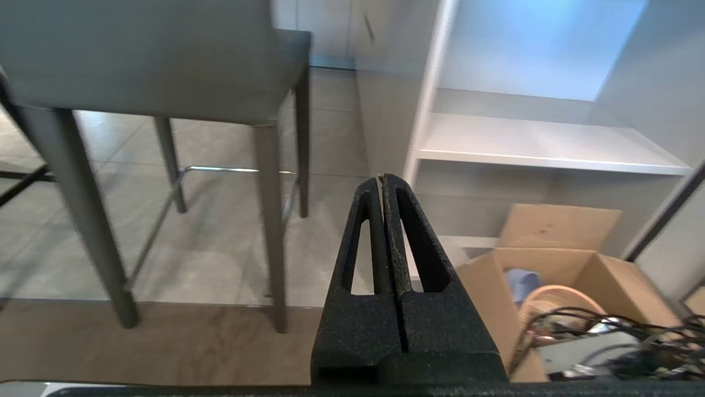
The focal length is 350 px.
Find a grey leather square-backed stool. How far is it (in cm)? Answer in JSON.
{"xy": [160, 58], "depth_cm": 48.1}
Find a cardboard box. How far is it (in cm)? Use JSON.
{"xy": [554, 235], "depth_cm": 80.1}
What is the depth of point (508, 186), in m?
1.167
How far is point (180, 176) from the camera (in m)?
1.081
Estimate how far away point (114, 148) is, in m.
1.431
